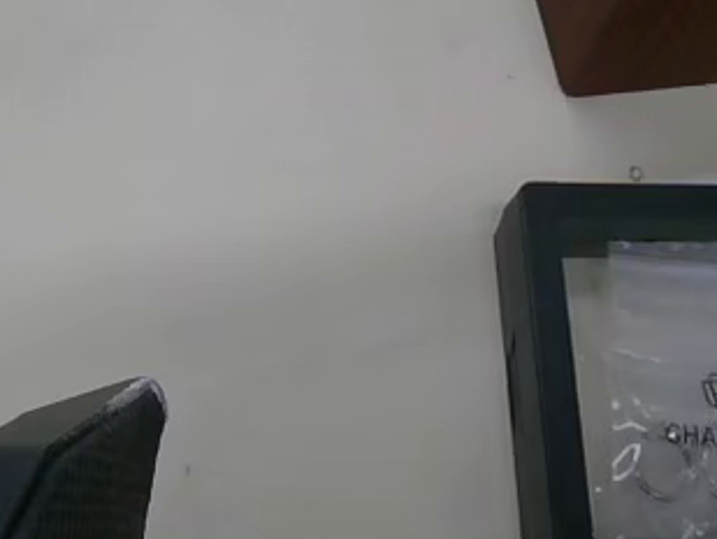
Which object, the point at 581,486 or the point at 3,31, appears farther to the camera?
the point at 3,31

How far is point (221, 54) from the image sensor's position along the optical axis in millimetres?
176

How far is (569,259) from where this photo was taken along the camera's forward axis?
161mm

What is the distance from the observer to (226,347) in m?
0.155

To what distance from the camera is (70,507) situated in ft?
0.244

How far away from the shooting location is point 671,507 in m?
0.148

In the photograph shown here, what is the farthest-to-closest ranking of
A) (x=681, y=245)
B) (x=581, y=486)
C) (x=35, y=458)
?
(x=681, y=245) → (x=581, y=486) → (x=35, y=458)

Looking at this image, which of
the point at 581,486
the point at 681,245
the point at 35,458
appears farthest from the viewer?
the point at 681,245

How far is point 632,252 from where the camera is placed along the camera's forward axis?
162 millimetres

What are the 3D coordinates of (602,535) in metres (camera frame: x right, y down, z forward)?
(0.040, 0.044, 0.145)

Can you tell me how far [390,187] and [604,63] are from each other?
4.6 cm

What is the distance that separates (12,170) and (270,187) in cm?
4.5

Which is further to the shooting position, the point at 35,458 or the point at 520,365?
the point at 520,365

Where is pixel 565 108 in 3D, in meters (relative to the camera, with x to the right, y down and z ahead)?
(0.040, -0.031, 0.178)

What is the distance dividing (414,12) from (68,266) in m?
0.082

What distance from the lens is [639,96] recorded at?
0.590 ft

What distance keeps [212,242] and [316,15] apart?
0.052 metres

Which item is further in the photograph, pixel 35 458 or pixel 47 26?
pixel 47 26

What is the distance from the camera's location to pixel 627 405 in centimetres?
15.4

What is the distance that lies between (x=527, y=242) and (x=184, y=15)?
80 mm

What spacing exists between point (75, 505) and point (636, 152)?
13.3 centimetres

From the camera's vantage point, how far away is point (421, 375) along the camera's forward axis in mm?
156

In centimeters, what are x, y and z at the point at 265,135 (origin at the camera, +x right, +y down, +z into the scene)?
(-1.7, -2.4, 17.1)
